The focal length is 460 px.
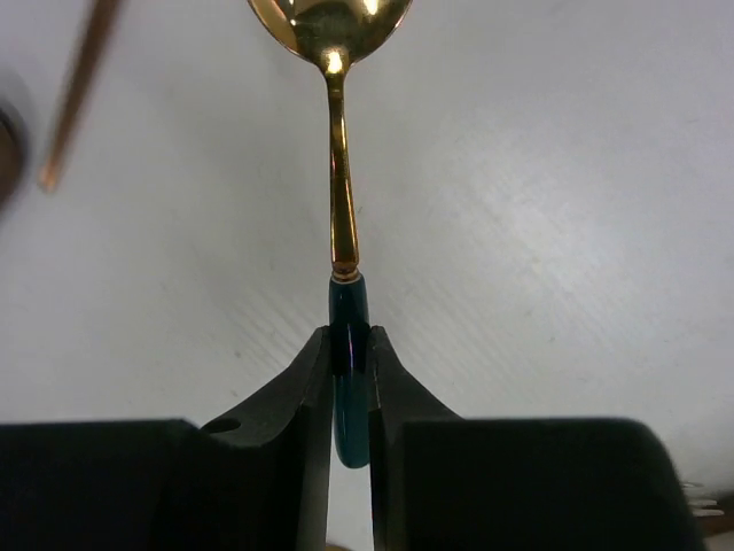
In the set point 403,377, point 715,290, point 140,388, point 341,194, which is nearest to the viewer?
point 403,377

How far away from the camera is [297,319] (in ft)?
0.659

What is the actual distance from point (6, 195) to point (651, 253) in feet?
0.894

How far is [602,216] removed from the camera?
18.1 cm

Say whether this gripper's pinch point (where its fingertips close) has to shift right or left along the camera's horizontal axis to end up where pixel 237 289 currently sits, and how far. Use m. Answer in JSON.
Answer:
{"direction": "left", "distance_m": 0.053}

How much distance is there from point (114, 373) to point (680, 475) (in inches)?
9.20

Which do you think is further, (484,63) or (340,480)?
(340,480)

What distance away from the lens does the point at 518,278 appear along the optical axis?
0.190 m

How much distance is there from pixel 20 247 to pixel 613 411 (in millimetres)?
276

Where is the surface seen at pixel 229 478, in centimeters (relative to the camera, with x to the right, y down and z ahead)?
(-1.4, 2.1, 4.7)

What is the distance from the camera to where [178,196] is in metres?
0.191

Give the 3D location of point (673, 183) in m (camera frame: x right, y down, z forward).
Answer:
(0.120, -0.038, 0.176)

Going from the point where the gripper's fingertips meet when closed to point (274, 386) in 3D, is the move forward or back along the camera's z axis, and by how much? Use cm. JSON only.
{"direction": "back", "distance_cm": 5.5}

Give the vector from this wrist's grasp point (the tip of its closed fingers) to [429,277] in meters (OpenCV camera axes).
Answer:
(0.031, -0.020, 0.043)

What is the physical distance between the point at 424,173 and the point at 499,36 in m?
0.057

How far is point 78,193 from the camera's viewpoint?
7.64 inches

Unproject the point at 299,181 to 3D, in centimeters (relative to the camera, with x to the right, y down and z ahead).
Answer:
(-2.9, -4.0, 18.7)

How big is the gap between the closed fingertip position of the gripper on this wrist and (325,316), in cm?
5.2

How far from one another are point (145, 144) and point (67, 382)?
122 mm

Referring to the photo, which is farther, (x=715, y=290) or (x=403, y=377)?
(x=715, y=290)

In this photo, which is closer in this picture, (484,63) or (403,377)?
(403,377)

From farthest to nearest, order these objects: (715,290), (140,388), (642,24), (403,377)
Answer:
1. (140,388)
2. (715,290)
3. (642,24)
4. (403,377)

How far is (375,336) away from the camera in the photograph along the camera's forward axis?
130 mm

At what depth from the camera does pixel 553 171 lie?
179 millimetres

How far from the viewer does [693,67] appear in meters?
0.166

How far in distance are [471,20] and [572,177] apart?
0.234 ft

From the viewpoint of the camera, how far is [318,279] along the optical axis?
0.642 ft
